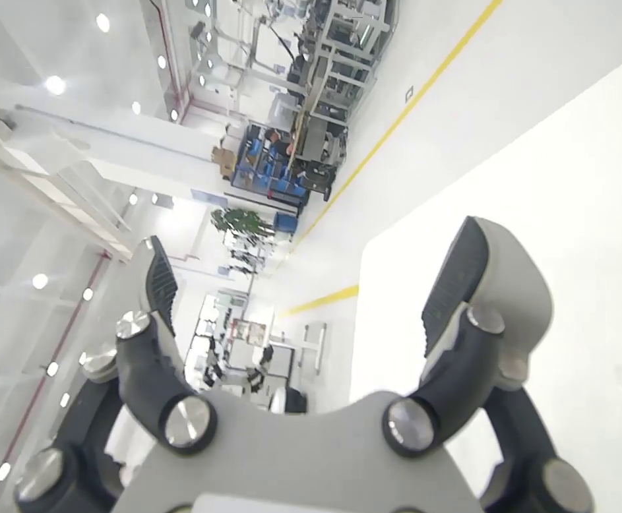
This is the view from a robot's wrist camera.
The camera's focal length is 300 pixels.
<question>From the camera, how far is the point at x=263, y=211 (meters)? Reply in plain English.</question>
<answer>It's about 5.80 m away.</answer>
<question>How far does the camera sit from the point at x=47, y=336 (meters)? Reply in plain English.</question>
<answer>Roughly 6.22 m.</answer>
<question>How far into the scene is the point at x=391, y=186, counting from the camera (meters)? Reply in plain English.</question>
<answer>2.46 m.</answer>
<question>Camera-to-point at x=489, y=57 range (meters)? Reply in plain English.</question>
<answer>That's 1.55 m.</answer>
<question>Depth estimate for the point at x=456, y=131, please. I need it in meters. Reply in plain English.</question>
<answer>1.72 m from the camera.</answer>
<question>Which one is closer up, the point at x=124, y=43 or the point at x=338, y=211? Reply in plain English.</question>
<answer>The point at x=338, y=211, by the look of it.</answer>
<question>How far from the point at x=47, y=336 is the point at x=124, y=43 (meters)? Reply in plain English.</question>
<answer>I get 6.21 m.</answer>
